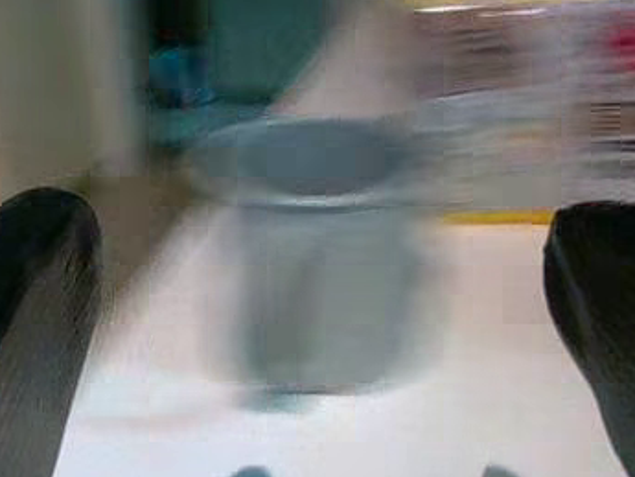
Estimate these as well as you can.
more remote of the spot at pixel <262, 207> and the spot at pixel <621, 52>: The spot at pixel <621, 52>.
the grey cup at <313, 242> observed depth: 23 centimeters.
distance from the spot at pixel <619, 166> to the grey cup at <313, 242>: 18 centimeters.
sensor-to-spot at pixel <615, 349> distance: 9 centimeters.
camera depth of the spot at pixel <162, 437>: 25 centimeters.
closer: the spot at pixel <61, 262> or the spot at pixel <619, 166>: The spot at pixel <61, 262>.
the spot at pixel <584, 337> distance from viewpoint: 10 centimeters.
